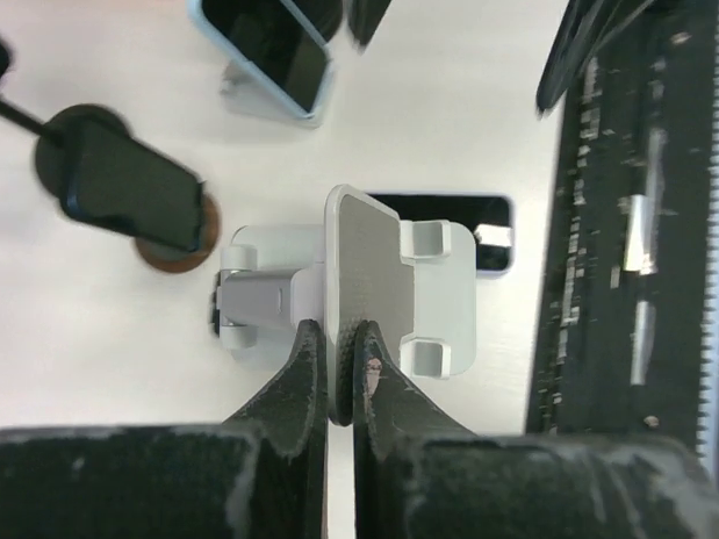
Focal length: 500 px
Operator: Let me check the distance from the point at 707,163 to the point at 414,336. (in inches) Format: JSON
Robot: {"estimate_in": 15.4}
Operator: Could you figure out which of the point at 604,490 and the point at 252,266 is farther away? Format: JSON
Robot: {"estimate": "point at 252,266"}
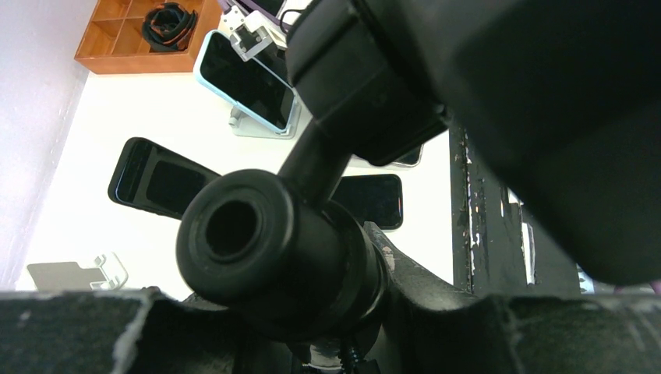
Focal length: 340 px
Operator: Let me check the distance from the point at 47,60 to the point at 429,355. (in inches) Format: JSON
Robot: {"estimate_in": 32.7}
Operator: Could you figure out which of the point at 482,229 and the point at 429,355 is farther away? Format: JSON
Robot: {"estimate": "point at 482,229"}
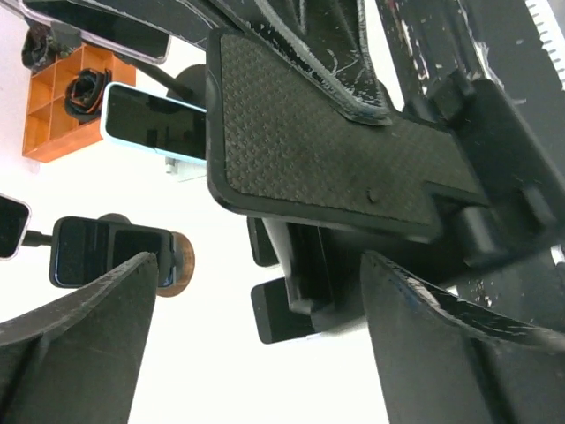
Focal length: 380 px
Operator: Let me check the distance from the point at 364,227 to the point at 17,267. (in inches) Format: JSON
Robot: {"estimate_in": 31.1}
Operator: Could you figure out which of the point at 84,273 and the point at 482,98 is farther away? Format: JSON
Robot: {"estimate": "point at 84,273"}
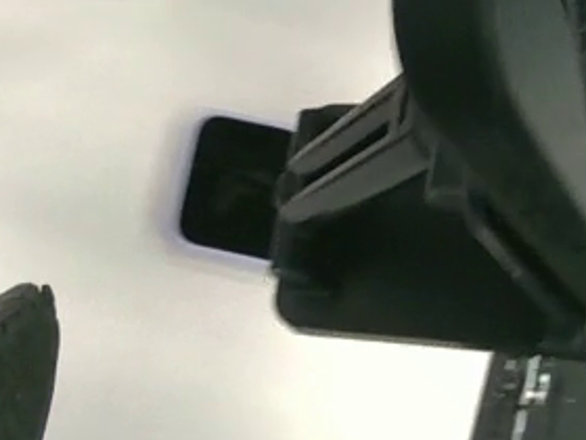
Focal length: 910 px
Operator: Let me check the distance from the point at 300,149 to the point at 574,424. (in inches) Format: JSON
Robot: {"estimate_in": 10.9}
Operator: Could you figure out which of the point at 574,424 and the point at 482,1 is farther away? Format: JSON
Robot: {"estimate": "point at 574,424"}
